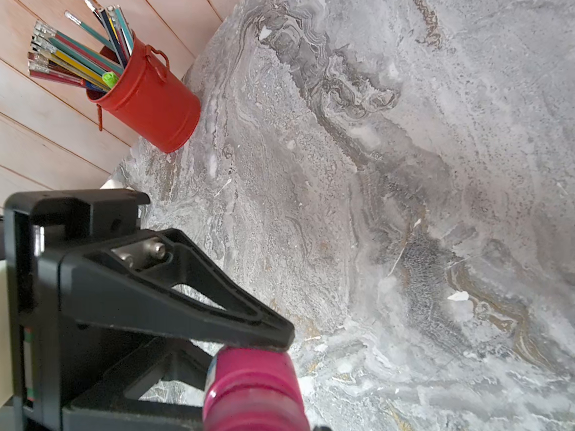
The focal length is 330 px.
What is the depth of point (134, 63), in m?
0.388
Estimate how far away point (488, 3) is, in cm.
28.1
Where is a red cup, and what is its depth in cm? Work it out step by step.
Location: (148, 100)
Opposite edges: (129, 126), (169, 70)
Apparent size = sqrt((169 - 129)^2 + (126 - 70)^2) = 69 px
True size: about 8.6 cm
Depth = focal length * true size / apparent size = 330 * 8.6 / 69 = 41.1 cm
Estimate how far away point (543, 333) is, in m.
0.208
